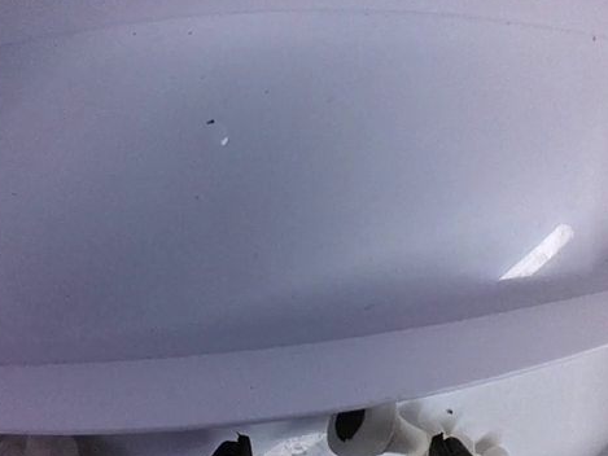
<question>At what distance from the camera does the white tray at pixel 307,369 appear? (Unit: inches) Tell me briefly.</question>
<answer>Somewhere near 3.7 in.</answer>
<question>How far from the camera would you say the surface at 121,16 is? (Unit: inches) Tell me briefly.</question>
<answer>Maybe 3.5 in.</answer>
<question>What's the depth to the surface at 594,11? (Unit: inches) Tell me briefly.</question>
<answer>Close to 3.6 in.</answer>
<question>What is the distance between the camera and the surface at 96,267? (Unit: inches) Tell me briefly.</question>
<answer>Roughly 3.8 in.</answer>
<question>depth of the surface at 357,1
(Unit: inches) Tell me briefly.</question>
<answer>It's roughly 3.7 in from the lens.</answer>
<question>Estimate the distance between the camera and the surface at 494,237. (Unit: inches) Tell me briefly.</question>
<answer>4.3 in, roughly.</answer>
